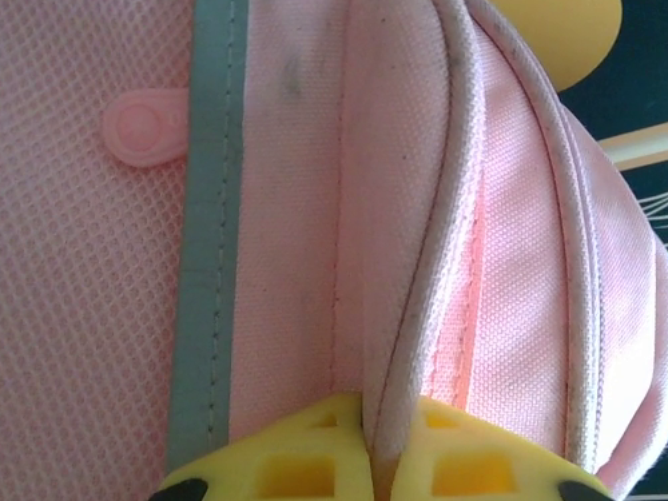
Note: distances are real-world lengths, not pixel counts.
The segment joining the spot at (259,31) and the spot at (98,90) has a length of 3 cm.
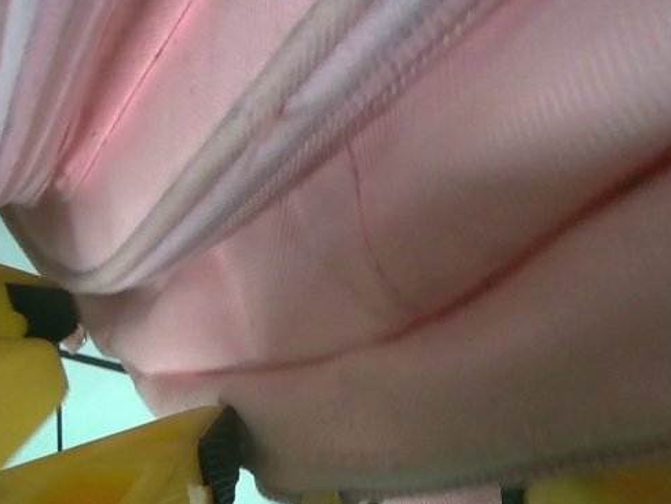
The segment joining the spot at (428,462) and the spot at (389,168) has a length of 4 cm.
